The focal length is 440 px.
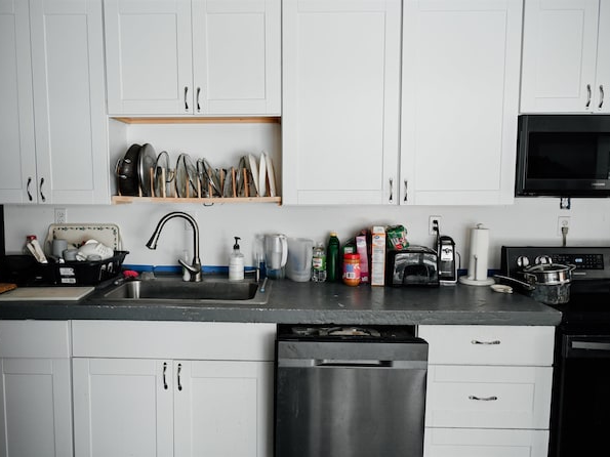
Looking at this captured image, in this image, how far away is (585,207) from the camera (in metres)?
2.34

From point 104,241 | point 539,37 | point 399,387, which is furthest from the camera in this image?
point 104,241

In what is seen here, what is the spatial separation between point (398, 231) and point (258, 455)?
121 cm

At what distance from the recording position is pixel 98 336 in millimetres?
1776

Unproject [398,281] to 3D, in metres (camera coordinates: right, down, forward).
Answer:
(0.45, 0.25, 2.13)

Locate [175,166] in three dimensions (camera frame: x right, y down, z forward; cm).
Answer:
(-67, -32, 227)

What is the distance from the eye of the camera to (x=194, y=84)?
199cm

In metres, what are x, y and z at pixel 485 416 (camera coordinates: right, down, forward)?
(0.72, 0.75, 1.77)

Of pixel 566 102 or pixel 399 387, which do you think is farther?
pixel 566 102

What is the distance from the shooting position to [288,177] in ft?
6.64

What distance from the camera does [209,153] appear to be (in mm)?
2329

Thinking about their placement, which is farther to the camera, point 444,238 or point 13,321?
point 444,238

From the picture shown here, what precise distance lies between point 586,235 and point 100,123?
2.50m

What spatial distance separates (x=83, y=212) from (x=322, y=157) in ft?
4.38

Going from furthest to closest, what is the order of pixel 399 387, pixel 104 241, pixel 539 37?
pixel 104 241 > pixel 539 37 > pixel 399 387

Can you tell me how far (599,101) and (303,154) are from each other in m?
1.33

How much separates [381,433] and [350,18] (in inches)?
68.1

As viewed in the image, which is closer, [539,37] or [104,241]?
[539,37]

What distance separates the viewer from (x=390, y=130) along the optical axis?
200 cm

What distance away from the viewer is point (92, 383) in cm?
179

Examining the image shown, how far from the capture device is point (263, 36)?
197 centimetres

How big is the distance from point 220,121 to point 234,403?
1.36 metres

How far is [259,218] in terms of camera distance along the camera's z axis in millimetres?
2357
